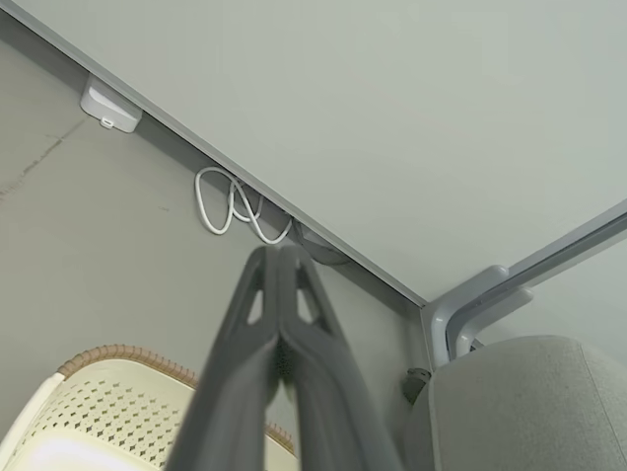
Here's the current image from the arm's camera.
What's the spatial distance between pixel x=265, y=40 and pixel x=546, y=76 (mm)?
391
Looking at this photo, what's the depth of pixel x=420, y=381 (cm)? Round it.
88
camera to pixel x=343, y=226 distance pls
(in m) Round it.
0.87
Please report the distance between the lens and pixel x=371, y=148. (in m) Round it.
0.76
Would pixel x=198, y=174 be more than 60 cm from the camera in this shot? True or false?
True
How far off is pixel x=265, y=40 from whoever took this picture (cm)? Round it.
66
